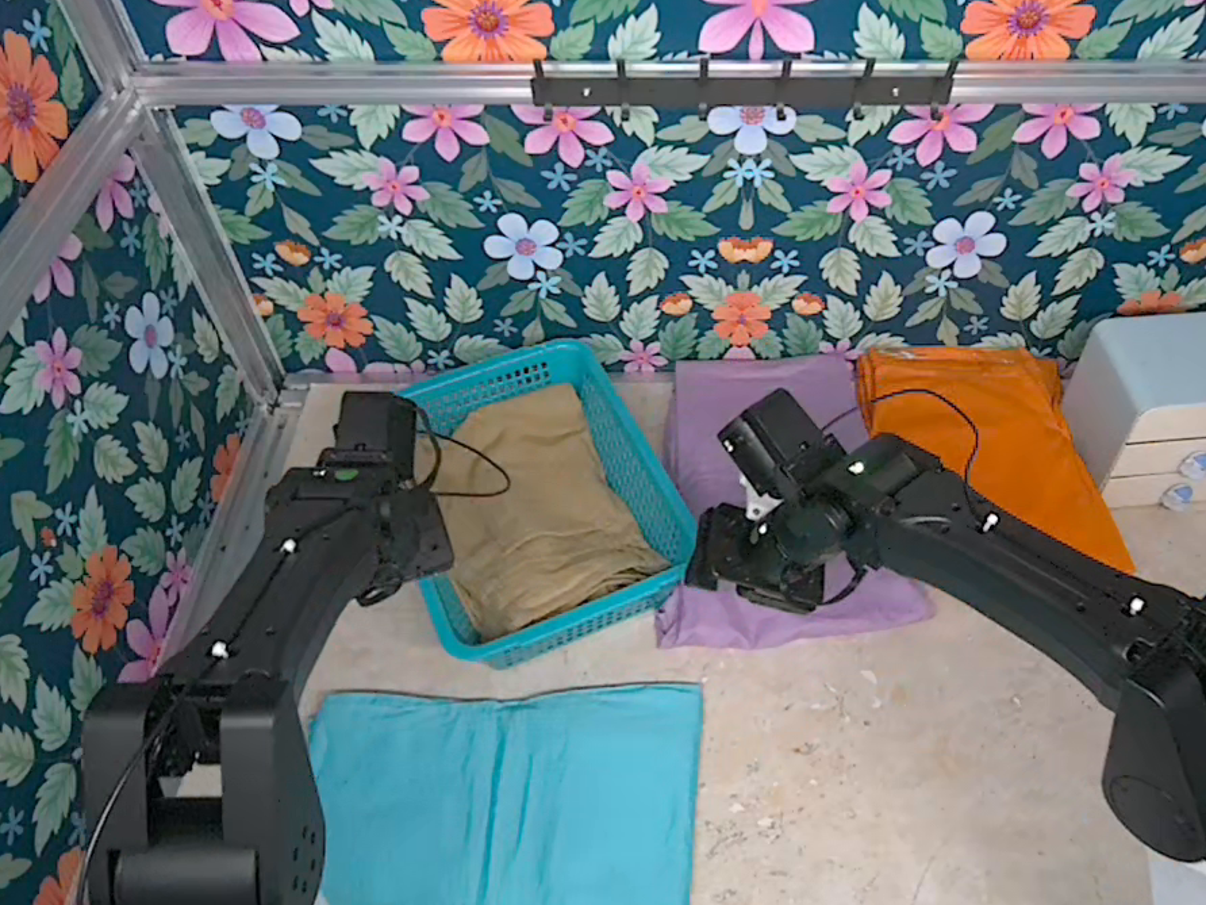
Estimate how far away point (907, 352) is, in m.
1.235
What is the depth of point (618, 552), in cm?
100.0
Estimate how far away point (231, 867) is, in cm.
46.8
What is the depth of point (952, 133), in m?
1.018
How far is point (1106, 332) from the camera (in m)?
1.070
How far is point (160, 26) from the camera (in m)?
0.926
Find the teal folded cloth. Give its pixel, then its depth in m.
(556, 827), 0.862 m
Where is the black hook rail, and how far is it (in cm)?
(703, 91), 94.0 cm
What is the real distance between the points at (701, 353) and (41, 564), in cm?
72.6
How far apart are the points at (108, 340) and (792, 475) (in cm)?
70.7
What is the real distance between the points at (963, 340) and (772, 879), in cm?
69.4
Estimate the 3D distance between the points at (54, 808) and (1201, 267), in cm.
129.9
